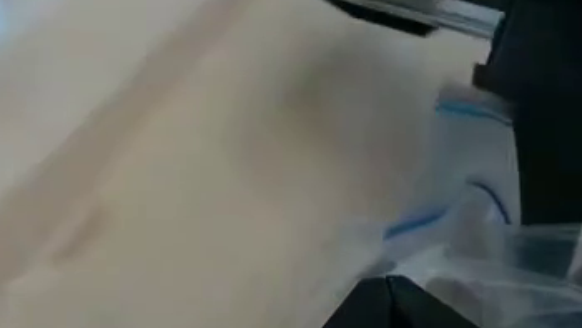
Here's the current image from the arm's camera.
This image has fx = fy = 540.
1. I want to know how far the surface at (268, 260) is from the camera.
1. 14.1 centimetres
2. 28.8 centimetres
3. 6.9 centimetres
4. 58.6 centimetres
1.
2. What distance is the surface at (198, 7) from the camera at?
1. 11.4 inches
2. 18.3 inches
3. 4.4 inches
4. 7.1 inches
4.
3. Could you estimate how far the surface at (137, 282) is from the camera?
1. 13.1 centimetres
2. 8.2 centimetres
1.
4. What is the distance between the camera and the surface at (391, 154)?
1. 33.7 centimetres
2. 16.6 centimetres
2.
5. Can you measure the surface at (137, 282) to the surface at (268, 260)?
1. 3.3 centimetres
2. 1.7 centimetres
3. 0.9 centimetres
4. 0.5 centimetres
1.
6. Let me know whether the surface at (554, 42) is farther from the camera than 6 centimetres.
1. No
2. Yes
2.
